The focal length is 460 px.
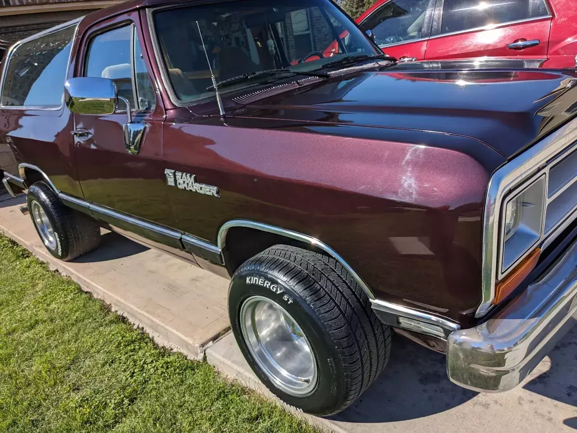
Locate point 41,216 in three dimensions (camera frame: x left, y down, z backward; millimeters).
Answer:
(2328, 2, -4344)

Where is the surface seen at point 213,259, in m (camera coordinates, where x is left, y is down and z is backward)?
(0.39, 0.23, -2.42)

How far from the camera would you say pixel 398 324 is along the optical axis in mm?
1746

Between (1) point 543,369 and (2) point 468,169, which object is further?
(1) point 543,369

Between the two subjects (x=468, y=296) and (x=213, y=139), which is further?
(x=213, y=139)

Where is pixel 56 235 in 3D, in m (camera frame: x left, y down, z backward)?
(2.01, 0.16, -3.98)

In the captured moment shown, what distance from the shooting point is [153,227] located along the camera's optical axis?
2729 mm

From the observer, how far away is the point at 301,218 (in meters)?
1.80

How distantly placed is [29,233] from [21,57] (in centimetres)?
184

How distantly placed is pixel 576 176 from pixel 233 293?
1.55 metres

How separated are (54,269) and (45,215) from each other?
0.50 metres

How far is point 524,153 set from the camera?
150 cm

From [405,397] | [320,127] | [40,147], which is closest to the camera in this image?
[320,127]

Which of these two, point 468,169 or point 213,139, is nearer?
point 468,169

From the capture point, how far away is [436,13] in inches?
190

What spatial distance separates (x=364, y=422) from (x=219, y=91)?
1.81 meters

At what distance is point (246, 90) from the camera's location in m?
2.54

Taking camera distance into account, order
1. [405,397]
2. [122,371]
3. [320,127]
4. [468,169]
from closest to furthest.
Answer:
1. [468,169]
2. [320,127]
3. [405,397]
4. [122,371]

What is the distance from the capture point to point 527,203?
162 cm

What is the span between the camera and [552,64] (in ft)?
9.60

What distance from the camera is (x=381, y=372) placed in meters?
2.17

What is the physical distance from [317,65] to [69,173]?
6.34ft

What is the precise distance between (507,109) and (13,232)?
5146 millimetres
